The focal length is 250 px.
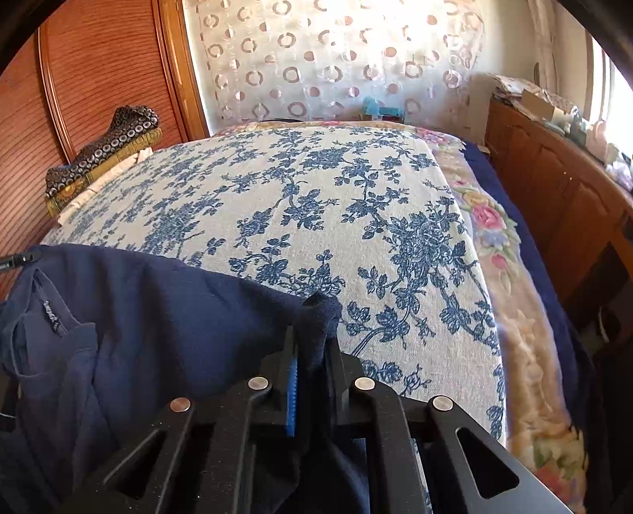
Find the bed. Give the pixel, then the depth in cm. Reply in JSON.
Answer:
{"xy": [271, 204], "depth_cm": 23.1}

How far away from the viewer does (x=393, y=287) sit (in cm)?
15.5

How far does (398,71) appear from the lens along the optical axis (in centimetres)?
149.1

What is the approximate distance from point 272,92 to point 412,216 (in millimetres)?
2147

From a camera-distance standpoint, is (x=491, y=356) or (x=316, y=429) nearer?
(x=316, y=429)

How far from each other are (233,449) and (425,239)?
0.601ft

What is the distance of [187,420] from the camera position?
0.181ft

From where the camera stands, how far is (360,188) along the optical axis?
9.44 inches

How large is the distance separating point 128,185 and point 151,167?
0.057 metres

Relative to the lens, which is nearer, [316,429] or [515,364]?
[316,429]

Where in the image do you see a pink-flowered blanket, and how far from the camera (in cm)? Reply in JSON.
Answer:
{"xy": [497, 237], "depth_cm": 57.6}

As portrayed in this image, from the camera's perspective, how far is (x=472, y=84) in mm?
1343

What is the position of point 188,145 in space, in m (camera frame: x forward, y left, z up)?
(0.423, 0.249, 0.223)

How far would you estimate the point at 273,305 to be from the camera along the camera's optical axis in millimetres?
130

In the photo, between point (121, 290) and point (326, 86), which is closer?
point (121, 290)

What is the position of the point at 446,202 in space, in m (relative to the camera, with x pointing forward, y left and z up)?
(0.219, -0.125, 0.054)

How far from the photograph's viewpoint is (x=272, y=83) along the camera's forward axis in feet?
5.729

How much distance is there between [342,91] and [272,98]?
23.51 inches

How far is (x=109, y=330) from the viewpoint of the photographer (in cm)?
11.8
